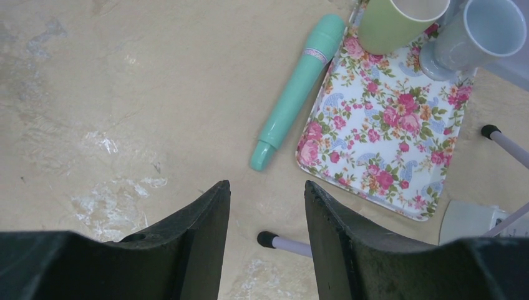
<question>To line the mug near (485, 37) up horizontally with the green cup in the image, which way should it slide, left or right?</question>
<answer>left</answer>
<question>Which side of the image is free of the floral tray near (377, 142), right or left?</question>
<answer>left</answer>
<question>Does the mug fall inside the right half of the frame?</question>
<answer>yes</answer>
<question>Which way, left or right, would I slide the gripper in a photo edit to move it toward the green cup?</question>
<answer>right</answer>
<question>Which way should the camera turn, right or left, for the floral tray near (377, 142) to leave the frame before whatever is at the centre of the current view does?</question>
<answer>left</answer>
